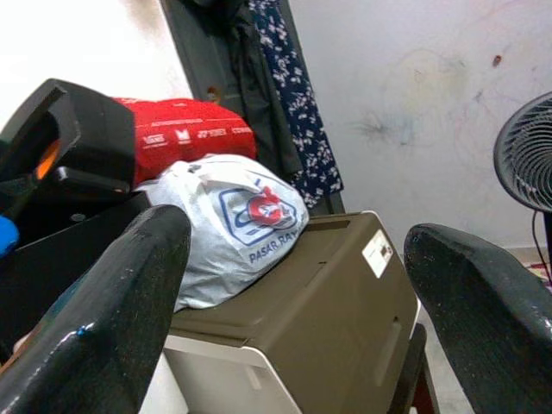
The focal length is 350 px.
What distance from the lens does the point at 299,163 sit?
4.020 feet

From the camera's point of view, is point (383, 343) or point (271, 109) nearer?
point (383, 343)

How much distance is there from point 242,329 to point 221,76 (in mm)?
910

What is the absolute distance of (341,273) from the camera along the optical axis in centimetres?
49.3

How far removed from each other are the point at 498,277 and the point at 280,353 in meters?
0.33

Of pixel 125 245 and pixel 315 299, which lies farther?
pixel 315 299

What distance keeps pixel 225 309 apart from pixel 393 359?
0.845 ft

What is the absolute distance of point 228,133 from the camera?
675 mm

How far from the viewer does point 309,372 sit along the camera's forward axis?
38.4cm

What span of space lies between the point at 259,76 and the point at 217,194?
0.74m

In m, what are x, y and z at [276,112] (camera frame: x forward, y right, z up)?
(1.182, -0.009, 0.313)

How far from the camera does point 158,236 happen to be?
0.08 metres

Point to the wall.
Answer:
(431, 78)

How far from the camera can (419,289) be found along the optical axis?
0.10 meters

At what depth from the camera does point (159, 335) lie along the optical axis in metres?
0.08

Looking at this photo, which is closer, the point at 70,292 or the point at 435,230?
the point at 70,292

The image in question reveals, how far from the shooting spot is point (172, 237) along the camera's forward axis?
84 mm

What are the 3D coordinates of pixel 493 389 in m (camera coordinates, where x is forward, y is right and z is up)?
(0.067, 0.041, -0.035)
